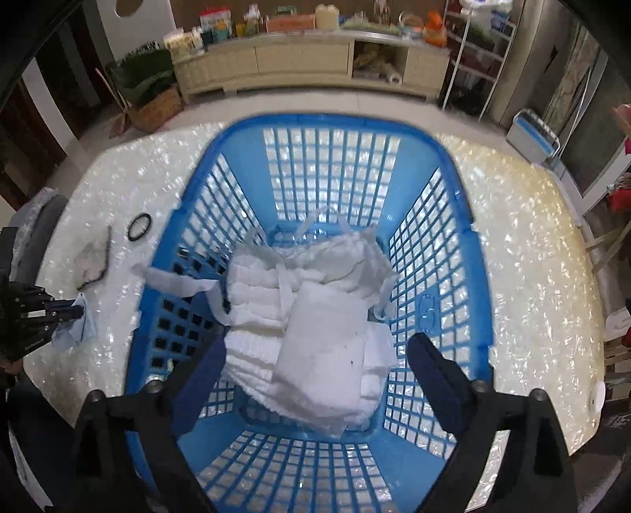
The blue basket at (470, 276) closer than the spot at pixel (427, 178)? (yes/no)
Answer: Yes
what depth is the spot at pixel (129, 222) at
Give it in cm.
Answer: ~28.9 cm
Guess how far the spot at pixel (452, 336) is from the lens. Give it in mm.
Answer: ~128 mm
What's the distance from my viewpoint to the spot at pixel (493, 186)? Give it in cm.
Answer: ~30.8 cm
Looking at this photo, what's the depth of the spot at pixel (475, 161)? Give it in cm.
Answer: ~33.0 cm
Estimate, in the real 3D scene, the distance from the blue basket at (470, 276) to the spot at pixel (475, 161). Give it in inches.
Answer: ~13.8 in
